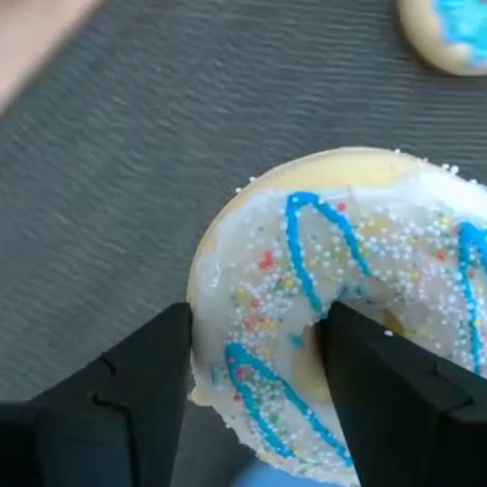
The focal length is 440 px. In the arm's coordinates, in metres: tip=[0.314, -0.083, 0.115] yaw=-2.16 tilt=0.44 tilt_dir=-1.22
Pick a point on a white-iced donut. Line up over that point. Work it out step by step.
White-iced donut: pixel (378, 305)
Going straight down, the gripper lands at: (260, 324)
Gap right in the picture ≈ 0.019 m
Gap up in the picture ≈ 0.006 m
Picture right, in the arm's axes = (cos(yaw), sin(yaw)) = (cos(-2.16), sin(-2.16)) = (-0.556, -0.831)
Picture up, in the arm's axes = (-sin(yaw), cos(yaw)) = (0.831, -0.556)
Move = gap right · picture right + gap up · picture up = 0.019 · (-0.556, -0.831) + 0.006 · (0.831, -0.556) = (-0.006, -0.019) m
New position = tip + move = (0.314, -0.083) + (-0.006, -0.019) = (0.308, -0.102) m
Length of the move = √((-0.006)² + (-0.019)²) = 0.01992 m
Lined up already (within 0.02 m)? 0.01992 < 0.02, so yes
